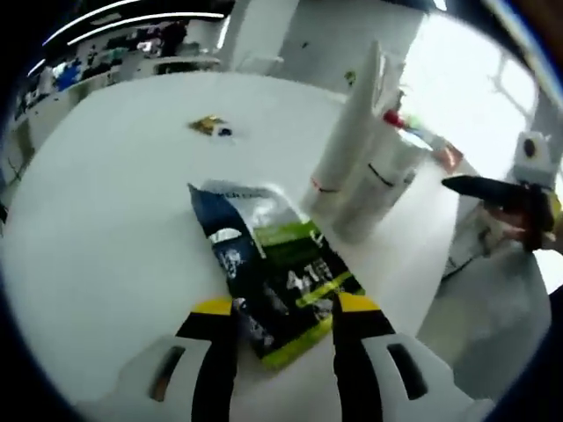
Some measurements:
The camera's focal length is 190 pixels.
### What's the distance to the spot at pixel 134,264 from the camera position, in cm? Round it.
11 cm

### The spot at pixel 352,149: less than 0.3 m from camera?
yes

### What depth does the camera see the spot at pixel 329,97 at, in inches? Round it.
35 in

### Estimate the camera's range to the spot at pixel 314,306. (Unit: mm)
133 mm

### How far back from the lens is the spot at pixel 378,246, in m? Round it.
0.20 m

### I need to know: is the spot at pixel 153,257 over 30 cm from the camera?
no

